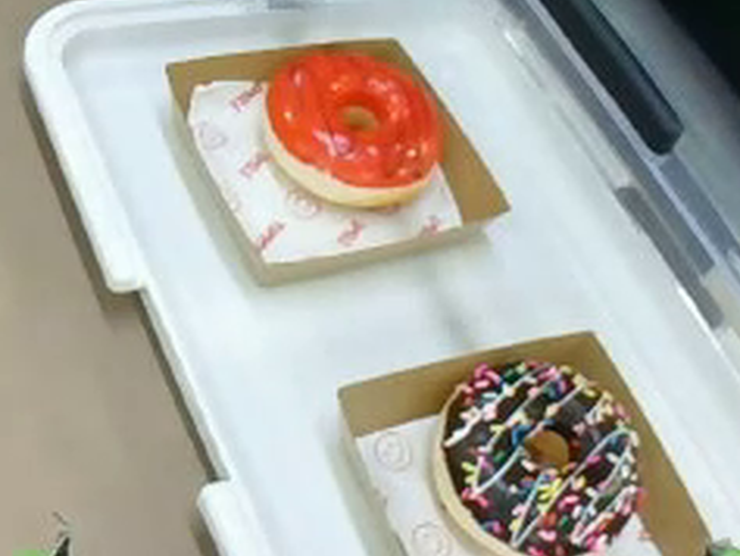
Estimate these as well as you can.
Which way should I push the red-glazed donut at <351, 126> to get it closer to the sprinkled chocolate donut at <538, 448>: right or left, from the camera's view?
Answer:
right
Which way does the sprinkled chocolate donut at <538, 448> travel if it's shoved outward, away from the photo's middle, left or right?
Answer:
right
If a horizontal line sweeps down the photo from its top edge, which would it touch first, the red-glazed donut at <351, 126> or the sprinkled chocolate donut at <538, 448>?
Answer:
the red-glazed donut
